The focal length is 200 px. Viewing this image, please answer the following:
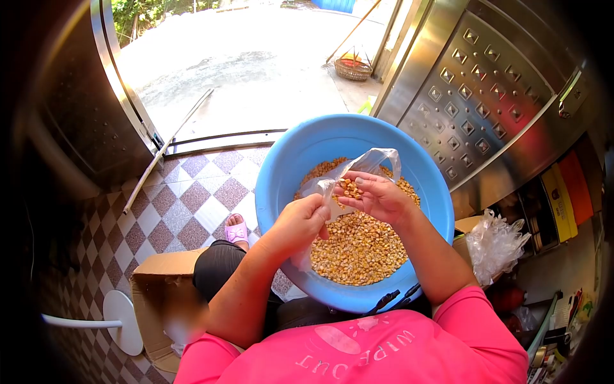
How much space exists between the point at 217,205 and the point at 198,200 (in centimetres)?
11.1

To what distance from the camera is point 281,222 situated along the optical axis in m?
0.269

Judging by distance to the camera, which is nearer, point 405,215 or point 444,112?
point 405,215

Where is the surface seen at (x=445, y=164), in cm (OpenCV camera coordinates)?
(53.8, -13.8, 69.3)

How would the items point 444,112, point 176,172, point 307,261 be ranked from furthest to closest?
point 176,172 → point 444,112 → point 307,261

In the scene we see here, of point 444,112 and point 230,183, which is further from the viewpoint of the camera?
point 230,183

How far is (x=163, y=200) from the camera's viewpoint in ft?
2.555

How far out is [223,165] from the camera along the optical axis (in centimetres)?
92.4

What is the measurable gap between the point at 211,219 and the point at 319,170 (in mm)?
573

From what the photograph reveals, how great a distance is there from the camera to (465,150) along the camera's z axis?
583 millimetres

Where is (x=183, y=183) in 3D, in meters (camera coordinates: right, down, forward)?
(-0.695, -0.071, 0.843)

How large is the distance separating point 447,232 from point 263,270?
0.413 meters

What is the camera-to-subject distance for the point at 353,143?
0.514 m

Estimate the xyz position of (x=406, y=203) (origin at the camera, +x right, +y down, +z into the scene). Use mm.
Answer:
(157, 12, 322)

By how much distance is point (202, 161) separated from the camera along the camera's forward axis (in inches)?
35.91

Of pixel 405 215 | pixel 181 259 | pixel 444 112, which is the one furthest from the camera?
pixel 444 112

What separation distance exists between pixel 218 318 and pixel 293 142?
0.369 meters

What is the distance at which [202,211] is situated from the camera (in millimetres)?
807

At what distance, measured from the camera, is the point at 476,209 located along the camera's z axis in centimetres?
65.3

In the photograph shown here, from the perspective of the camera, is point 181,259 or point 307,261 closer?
point 307,261

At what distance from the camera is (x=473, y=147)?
1.795 ft

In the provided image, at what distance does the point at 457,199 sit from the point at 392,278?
0.664 metres

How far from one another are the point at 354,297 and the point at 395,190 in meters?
0.197
